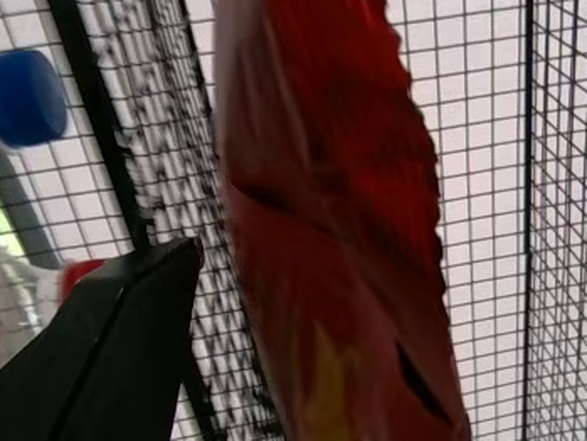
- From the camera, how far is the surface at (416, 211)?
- 98 mm
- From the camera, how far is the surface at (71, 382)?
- 68 mm
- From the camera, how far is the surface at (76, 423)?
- 67 mm
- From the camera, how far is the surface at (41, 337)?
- 76 mm
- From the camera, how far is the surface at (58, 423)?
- 64 mm
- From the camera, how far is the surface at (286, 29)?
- 89 mm
